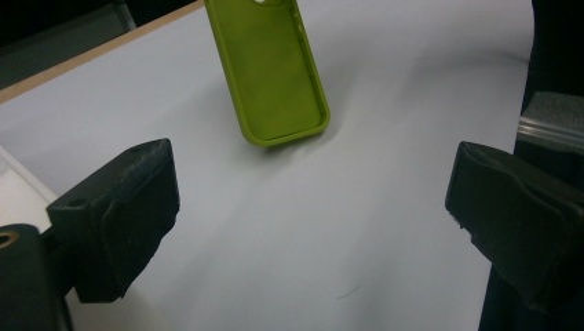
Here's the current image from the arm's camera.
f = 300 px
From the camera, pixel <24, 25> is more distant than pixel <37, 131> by 121.7cm.
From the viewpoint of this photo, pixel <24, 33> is 149.9cm away.
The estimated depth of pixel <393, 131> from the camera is 25.2cm.
